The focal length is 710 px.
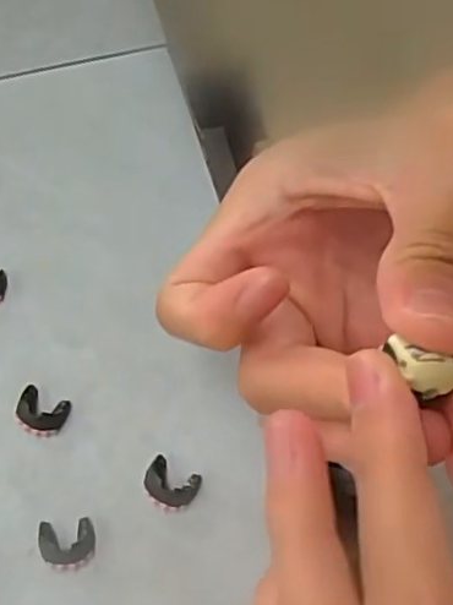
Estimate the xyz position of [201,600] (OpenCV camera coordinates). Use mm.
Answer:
(-7, 85, 200)

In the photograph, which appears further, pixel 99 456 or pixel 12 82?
pixel 12 82

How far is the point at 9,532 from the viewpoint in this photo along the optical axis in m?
0.200

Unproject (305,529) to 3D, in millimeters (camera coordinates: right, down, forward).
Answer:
(14, 41, 130)

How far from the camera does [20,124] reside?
0.260m

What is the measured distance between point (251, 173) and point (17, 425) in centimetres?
10.4

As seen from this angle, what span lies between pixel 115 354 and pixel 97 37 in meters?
0.132

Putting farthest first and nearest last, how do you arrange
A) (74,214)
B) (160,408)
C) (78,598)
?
(74,214) → (160,408) → (78,598)

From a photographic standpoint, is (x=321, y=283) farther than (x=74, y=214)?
No

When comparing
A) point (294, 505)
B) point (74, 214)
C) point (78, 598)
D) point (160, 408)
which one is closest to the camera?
point (294, 505)

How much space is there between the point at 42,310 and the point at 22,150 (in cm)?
6.5

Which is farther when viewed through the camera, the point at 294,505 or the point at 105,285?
the point at 105,285

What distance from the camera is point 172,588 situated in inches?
7.88

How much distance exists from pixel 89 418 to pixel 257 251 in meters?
0.076

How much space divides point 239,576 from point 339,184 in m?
0.112

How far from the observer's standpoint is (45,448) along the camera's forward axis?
21.2 cm

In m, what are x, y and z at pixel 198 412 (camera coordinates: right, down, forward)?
(-0.009, 0.034, 0.222)

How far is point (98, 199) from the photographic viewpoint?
0.252m

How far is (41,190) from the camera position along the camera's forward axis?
0.819 ft

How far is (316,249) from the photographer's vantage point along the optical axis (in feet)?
0.641

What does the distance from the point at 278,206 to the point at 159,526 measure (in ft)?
0.322

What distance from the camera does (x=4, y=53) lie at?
10.72 inches

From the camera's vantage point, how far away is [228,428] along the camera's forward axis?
22.1cm
